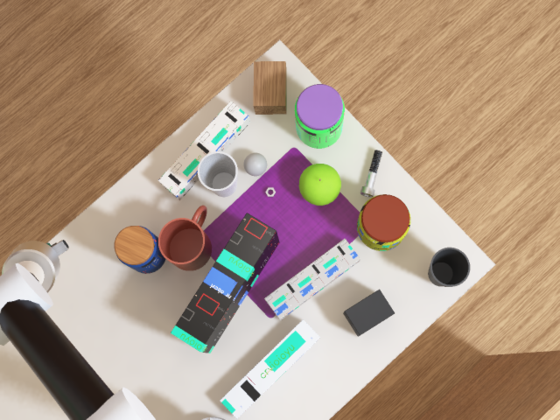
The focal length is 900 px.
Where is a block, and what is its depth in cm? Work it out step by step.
Position in the image: (269, 87)
Edge pixels: (270, 61), (270, 114)
Apparent size = 114 - 61 = 53 px
True size ≈ 9.5 cm
Distance = focal length * true size / apparent size = 900 * 9.5 / 53 = 161.3 cm
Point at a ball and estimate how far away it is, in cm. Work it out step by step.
Position in the image: (255, 164)
Edge pixels: (243, 164), (266, 164)
Apparent size = 266 - 243 = 23 px
True size ≈ 4.1 cm
Distance = focal length * true size / apparent size = 900 * 4.1 / 23 = 160.4 cm
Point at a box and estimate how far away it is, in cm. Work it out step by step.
Position in the image: (269, 369)
Edge pixels: (228, 409), (312, 328)
Apparent size = sqrt((312 - 228)^2 + (409 - 328)^2) = 117 px
True size ≈ 20.0 cm
Distance = focal length * true size / apparent size = 900 * 20.0 / 117 = 153.8 cm
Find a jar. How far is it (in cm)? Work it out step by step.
Position in the image: (139, 249)
Edge pixels: (127, 265), (153, 233)
Apparent size = sqrt((153 - 127)^2 + (265 - 233)^2) = 41 px
True size ≈ 6.8 cm
Distance = focal length * true size / apparent size = 900 * 6.8 / 41 = 149.3 cm
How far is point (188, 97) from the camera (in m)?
2.62
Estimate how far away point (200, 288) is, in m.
1.47
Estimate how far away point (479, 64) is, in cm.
260.5
